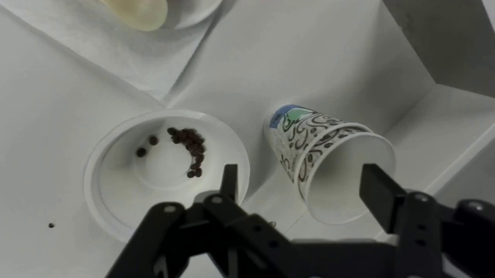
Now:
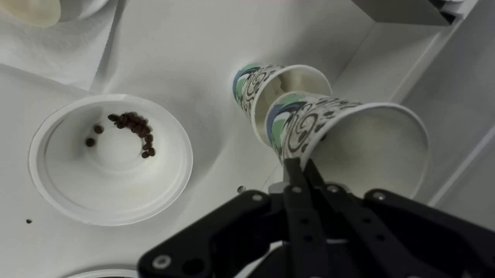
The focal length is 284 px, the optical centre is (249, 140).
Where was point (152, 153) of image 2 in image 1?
[198, 174]
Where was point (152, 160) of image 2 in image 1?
[196, 181]
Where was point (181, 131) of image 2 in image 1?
[244, 159]
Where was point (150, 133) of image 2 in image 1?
[203, 152]
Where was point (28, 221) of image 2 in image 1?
[50, 225]
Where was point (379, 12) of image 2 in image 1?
[445, 77]
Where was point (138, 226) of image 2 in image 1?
hidden
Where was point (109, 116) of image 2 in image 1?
[168, 129]
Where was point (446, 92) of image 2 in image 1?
[482, 162]
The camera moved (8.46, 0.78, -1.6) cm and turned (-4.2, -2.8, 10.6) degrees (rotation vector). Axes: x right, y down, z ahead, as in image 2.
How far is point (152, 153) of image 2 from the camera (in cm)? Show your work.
In image 1: (198, 174)
Lens distortion: small
With the camera's turn undone = (198, 174) rotated by (4.2, 2.8, -10.6) degrees = (218, 160)
Shift in x = 218 - 152 = 66 px
Pixels from centre = 218 - 249 = -31 px
Depth = (focal length * move right - pixels from centre * move ahead) / shift = (284 * 8.46 - (-31) * (-1.6)) / 66 = (2402.64 - 49.6) / 66 = 2353.04 / 66 = 35.7 cm
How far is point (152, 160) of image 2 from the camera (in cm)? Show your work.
In image 1: (196, 181)
Lens distortion: small
With the camera's turn undone = (196, 181) rotated by (4.2, 2.8, -10.6) degrees = (217, 167)
Shift in x = 217 - 152 = 65 px
Pixels from centre = 217 - 249 = -32 px
Depth = (focal length * move right - pixels from centre * move ahead) / shift = (284 * 8.46 - (-32) * (-1.6)) / 65 = (2402.64 - 51.2) / 65 = 2351.44 / 65 = 36.2 cm
